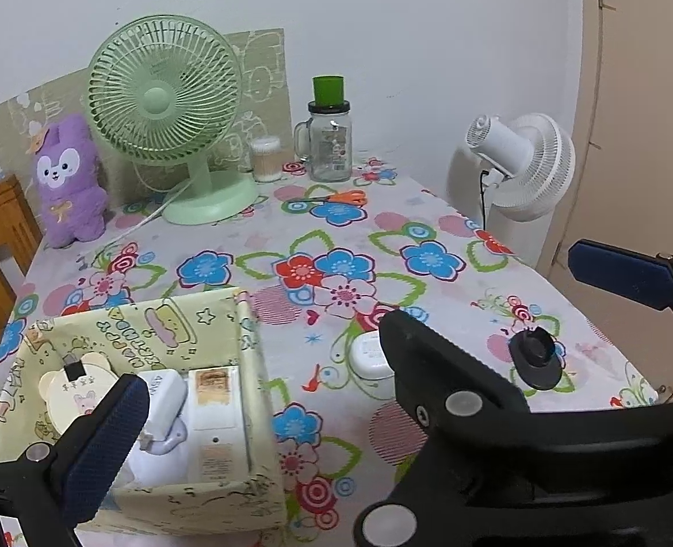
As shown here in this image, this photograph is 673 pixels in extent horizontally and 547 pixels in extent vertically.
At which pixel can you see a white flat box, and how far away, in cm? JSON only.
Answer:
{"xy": [217, 417], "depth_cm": 23.9}

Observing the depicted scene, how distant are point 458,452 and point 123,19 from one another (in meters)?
0.69

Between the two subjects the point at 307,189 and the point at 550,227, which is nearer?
the point at 307,189

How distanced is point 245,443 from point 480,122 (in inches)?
31.54

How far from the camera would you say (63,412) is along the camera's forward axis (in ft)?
0.67

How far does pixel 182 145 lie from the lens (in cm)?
41.7

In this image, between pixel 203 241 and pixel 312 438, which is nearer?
pixel 312 438

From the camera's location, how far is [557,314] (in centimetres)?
35.9

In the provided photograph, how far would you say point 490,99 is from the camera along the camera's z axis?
32.90 inches

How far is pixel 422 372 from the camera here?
8.0 cm

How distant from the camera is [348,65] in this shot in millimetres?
640

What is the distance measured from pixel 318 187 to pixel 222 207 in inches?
6.79

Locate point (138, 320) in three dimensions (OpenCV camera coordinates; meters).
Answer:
(-0.151, 0.037, 0.240)

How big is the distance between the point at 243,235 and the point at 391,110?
483 mm

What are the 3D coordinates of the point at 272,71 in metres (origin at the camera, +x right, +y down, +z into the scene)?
(-0.111, -0.386, 0.589)

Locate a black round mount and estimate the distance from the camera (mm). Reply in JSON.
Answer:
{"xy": [537, 355], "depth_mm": 298}

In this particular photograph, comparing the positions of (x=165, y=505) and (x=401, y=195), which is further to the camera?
(x=401, y=195)

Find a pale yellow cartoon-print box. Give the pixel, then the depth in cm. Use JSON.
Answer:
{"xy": [203, 324], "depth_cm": 25.7}

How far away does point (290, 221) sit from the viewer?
1.698 ft

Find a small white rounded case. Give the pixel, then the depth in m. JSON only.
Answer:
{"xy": [367, 355], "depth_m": 0.303}

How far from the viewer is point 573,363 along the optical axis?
0.995 ft
